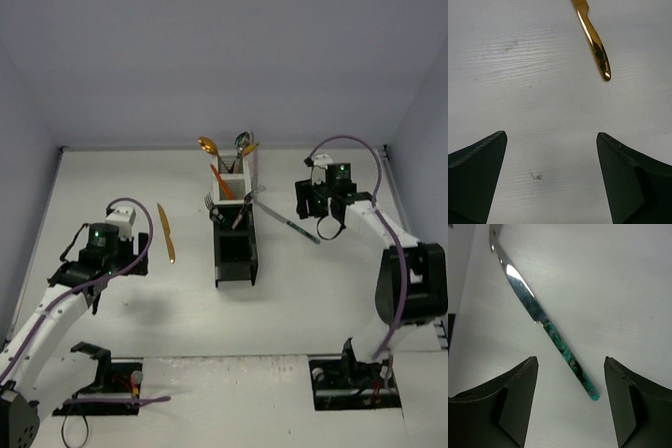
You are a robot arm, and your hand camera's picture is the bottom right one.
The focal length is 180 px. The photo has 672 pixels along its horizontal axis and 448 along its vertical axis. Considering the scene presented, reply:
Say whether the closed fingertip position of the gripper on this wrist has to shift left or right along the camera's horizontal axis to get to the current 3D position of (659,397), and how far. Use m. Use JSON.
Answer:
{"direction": "right", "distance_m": 0.028}

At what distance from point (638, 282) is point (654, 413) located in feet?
0.65

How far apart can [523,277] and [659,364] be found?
0.671ft

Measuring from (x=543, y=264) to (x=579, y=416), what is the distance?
0.664ft

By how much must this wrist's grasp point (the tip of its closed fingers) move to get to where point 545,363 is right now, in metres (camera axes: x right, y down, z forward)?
(-0.027, 0.015, 0.092)

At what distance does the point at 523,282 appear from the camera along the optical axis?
23.5cm

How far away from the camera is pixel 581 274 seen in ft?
0.74

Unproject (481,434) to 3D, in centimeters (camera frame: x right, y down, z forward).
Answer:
(-2.7, 3.4, 6.4)

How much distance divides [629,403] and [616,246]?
20.1cm

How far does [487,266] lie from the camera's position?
0.24 metres

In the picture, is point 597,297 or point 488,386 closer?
point 488,386

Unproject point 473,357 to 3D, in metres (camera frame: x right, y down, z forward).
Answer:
(-0.115, 0.029, 0.250)

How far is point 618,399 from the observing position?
101 mm

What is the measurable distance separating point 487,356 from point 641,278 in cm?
22.0

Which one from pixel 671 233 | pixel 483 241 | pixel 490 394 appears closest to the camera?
pixel 490 394

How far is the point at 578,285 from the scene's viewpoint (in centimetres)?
22.8

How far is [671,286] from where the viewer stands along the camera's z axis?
217 millimetres

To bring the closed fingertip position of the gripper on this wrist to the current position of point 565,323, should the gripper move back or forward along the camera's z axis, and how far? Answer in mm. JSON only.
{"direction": "forward", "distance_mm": 85}

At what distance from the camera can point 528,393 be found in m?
0.12

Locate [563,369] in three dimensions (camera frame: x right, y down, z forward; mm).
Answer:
(5, 43, 239)

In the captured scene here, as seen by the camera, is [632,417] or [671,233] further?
[671,233]

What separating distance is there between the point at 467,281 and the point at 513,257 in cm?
6.8

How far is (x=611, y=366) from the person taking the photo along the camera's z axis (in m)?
0.12

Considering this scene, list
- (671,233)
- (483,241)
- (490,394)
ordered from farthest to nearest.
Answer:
1. (483,241)
2. (671,233)
3. (490,394)

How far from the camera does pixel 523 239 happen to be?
0.755ft

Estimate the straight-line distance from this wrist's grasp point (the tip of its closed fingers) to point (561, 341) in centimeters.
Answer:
8.5
